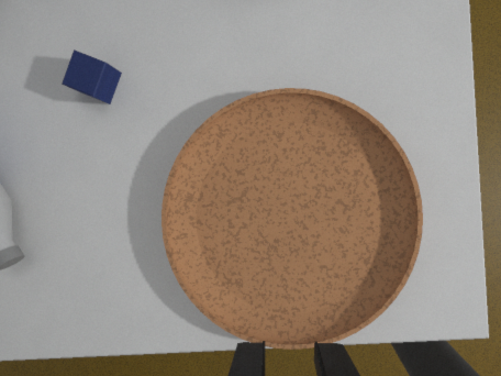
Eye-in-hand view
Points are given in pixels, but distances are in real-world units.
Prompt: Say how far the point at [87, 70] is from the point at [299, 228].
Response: ~27.4 cm

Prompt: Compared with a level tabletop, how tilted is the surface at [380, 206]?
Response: ~1 deg

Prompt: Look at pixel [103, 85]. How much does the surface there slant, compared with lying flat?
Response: ~89 deg

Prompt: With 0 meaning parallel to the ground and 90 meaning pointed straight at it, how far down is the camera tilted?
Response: ~82 deg

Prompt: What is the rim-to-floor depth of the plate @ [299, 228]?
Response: ~2.2 cm

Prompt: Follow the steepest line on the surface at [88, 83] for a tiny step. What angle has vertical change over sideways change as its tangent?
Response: ~0 deg

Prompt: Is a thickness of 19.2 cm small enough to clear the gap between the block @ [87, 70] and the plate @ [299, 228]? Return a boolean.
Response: false

